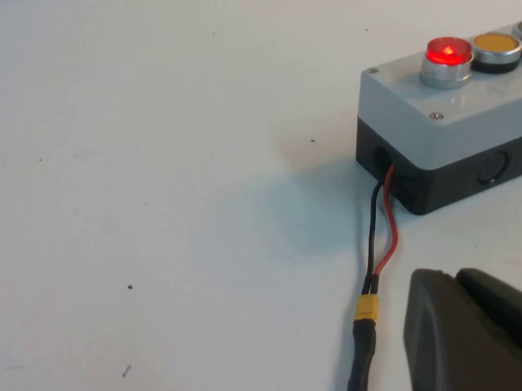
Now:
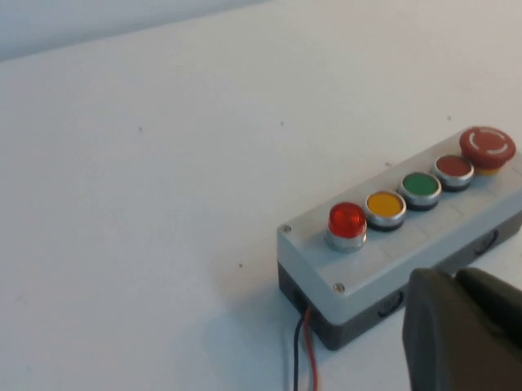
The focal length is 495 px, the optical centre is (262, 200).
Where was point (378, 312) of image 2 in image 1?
[478, 176]
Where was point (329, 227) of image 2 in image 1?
[427, 56]
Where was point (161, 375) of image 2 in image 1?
[219, 226]
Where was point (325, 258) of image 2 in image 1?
[420, 93]
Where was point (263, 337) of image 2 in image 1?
[335, 202]
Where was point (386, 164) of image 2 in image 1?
hidden
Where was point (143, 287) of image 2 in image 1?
[206, 153]
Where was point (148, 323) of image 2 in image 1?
[209, 183]
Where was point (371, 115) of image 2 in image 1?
[469, 23]
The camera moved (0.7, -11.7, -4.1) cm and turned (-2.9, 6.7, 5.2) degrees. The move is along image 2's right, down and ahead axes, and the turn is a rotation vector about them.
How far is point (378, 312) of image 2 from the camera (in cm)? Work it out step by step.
In image 1: (478, 176)
Lens distortion: small
With the camera's turn undone = (478, 176) rotated by (2.9, -6.7, -5.2) degrees = (409, 136)
Parallax in y = 136 - 312 = -176 px
Pixels from centre = 136 - 200 = -64 px
Depth = (focal length * move down - pixels from centre * move ahead) / parallax = (495 * (-11.7) - (-64) * (-4.1)) / (-176) = (-5791.5 - 262.4) / (-176) = -6053.9 / (-176) = 34.4 cm
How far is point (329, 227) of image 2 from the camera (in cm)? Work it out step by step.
In image 1: (427, 56)
Lens distortion: small
With the camera's turn undone = (427, 56) rotated by (2.9, -6.7, -5.2) degrees = (353, 21)
Parallax in y = 21 - 227 = -206 px
Pixels from centre = 21 - 200 = -179 px
Depth = (focal length * move down - pixels from centre * move ahead) / parallax = (495 * (-11.7) - (-179) * (-4.1)) / (-206) = (-5791.5 - 733.9) / (-206) = -6525.4 / (-206) = 31.7 cm
